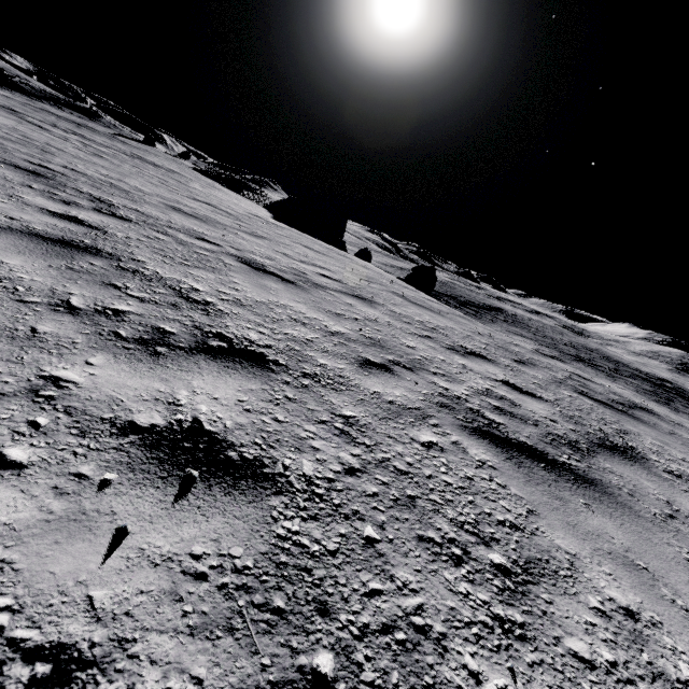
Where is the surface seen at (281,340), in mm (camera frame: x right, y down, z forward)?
(-544, -33, 2977)

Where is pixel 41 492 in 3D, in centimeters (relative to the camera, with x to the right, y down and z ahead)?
(-97, 47, 110)

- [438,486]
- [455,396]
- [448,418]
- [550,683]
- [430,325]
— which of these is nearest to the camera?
[550,683]

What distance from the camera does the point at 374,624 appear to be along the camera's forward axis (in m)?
1.10

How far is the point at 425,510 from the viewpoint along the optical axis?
5.49 feet

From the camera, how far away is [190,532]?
1.16 meters

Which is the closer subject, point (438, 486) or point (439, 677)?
point (439, 677)

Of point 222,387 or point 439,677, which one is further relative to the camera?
point 222,387

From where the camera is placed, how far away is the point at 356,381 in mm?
2768

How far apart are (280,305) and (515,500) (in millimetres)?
2915

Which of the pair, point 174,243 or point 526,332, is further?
point 526,332

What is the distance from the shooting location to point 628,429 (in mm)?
4703

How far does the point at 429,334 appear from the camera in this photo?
18.0 feet

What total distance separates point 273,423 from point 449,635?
116 cm

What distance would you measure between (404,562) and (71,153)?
14.0m

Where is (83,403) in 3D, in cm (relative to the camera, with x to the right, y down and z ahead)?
(-114, 26, 151)

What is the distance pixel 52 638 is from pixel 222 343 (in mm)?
1853

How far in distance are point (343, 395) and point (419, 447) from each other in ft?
2.04

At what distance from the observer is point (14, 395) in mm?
1408

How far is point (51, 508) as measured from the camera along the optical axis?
106cm

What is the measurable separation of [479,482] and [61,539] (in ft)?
6.47

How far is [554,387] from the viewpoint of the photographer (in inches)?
213

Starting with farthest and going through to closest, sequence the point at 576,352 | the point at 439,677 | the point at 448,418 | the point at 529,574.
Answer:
1. the point at 576,352
2. the point at 448,418
3. the point at 529,574
4. the point at 439,677
